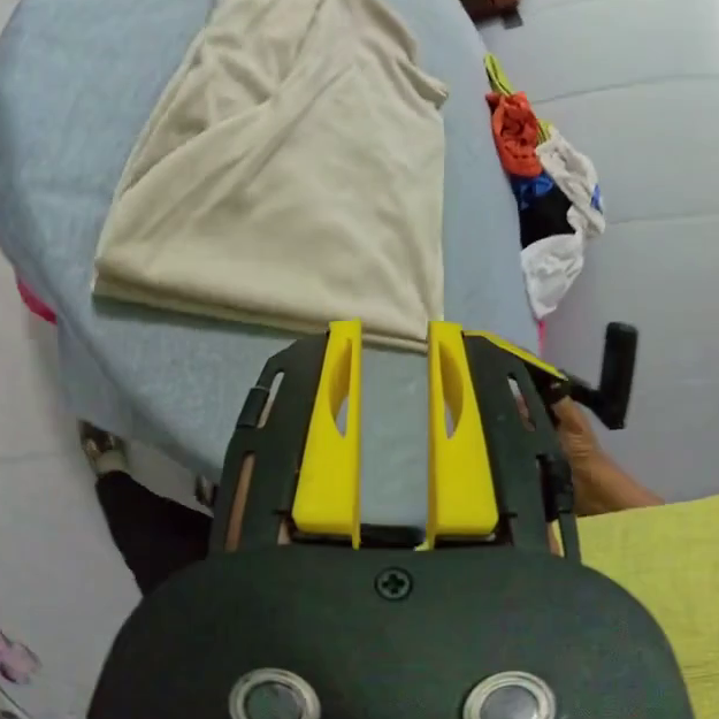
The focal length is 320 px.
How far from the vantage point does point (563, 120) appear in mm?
853

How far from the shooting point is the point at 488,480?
0.068 meters

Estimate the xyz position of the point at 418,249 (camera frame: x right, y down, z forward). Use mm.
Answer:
(59, -113, 316)

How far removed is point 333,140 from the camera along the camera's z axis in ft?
0.719

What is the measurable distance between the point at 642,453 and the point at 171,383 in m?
1.313

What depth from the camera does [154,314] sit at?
0.146m

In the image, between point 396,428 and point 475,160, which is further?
point 475,160

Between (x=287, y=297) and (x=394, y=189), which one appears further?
(x=394, y=189)

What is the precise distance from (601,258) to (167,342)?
1.223 meters

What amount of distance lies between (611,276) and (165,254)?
121.7cm

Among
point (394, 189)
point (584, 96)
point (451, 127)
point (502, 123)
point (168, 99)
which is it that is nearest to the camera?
point (168, 99)

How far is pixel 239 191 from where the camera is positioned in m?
0.161

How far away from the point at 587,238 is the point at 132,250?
3.284 feet

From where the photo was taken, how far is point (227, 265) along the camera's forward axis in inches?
6.43

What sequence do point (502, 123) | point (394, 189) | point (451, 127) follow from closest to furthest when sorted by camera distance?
1. point (394, 189)
2. point (451, 127)
3. point (502, 123)

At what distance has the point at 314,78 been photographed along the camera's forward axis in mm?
195

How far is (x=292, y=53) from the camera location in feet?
0.576

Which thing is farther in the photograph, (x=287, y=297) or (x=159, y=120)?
(x=287, y=297)

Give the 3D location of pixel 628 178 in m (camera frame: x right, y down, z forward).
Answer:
(0.923, -0.613, 0.754)

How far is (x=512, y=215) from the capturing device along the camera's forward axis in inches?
26.79

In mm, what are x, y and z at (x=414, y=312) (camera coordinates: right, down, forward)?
(54, -46, 310)

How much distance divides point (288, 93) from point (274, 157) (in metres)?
0.059

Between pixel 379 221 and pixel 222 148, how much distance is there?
153 millimetres
